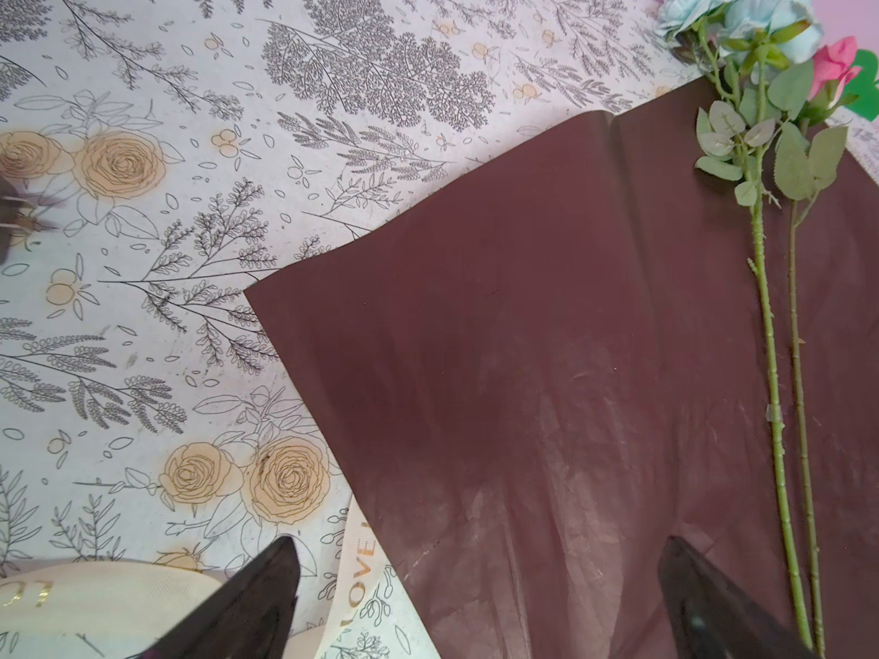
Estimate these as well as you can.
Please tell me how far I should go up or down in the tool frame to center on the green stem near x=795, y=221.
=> 3.3 centimetres up
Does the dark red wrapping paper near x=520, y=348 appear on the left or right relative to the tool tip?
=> right
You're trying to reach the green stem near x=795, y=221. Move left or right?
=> right
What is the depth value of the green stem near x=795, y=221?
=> roughly 33.2 centimetres
